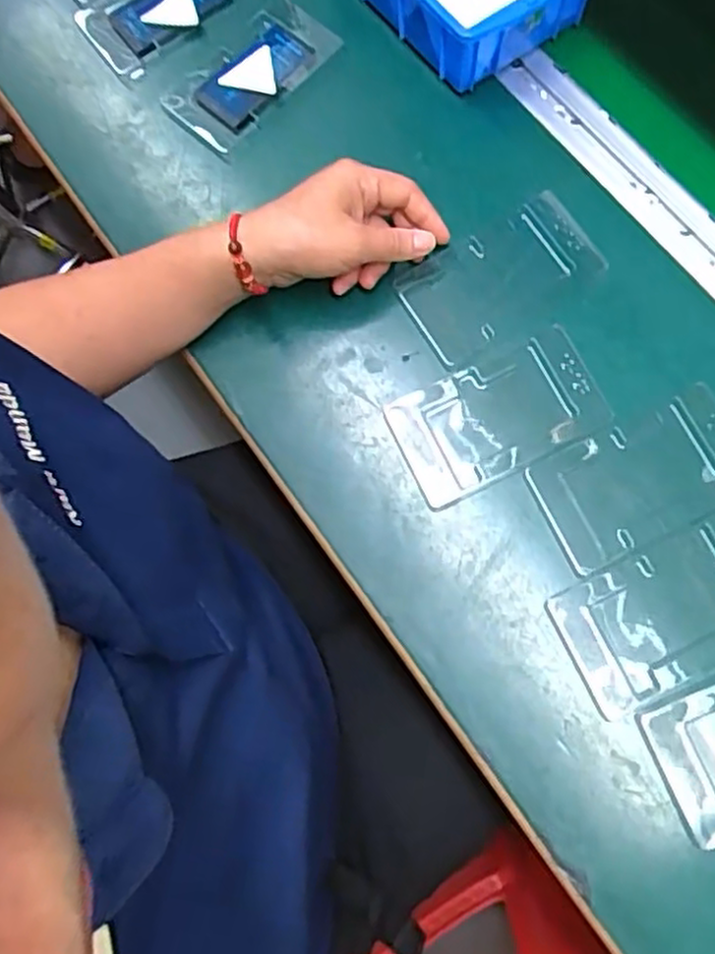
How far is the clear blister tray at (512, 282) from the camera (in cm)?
49.5
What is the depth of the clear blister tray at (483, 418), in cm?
46.8
